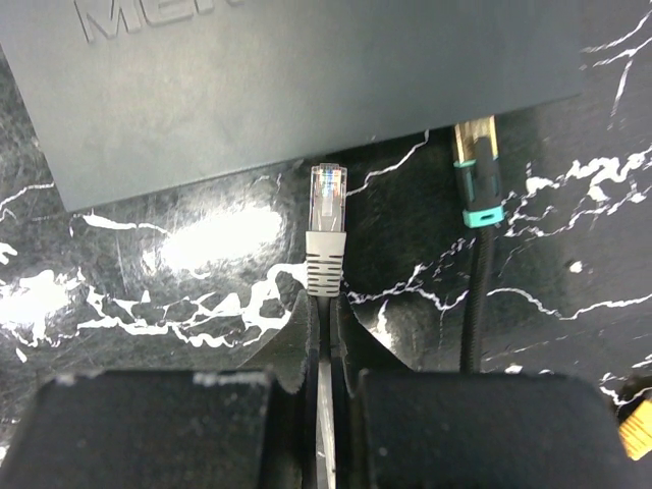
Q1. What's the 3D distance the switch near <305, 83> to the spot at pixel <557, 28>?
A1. About 7 centimetres

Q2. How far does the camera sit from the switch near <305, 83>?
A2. About 11 centimetres

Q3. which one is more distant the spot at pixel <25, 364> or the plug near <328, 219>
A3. The spot at pixel <25, 364>

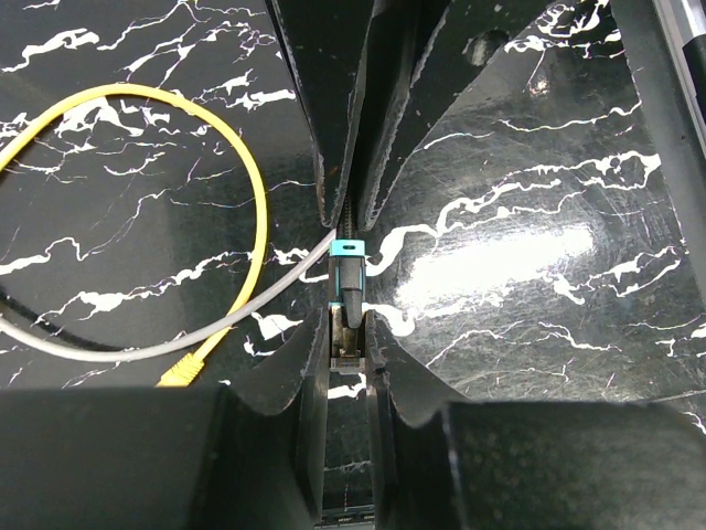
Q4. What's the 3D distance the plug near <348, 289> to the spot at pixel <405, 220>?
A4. About 14 centimetres

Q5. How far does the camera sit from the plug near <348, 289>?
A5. About 14 centimetres

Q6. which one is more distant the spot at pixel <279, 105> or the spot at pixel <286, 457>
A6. The spot at pixel <279, 105>

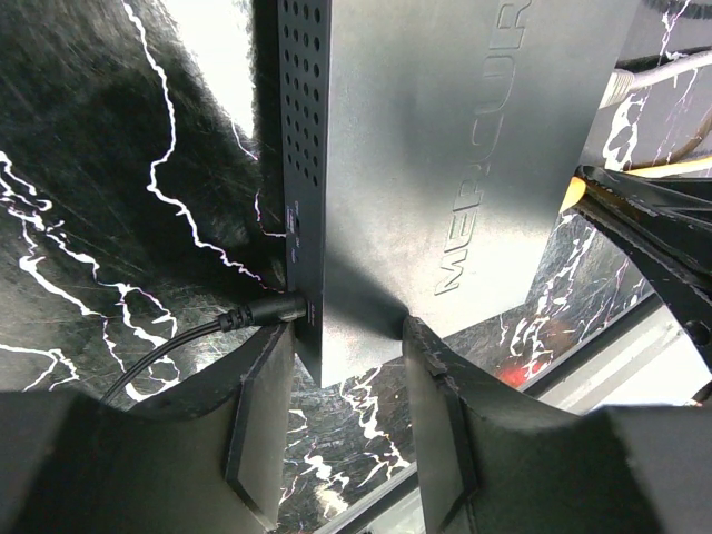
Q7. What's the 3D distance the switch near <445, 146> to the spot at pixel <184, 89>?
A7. About 6 centimetres

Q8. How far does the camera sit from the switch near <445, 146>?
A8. About 11 centimetres

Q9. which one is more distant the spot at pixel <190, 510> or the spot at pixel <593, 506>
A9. The spot at pixel <190, 510>

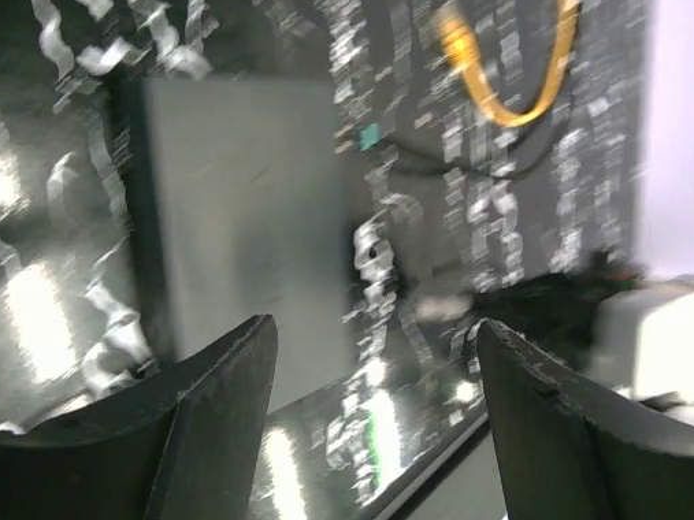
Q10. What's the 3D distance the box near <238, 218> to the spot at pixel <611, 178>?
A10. About 56 centimetres

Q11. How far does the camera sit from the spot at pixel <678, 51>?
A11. About 69 centimetres

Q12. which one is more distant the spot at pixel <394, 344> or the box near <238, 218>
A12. The spot at pixel <394, 344>

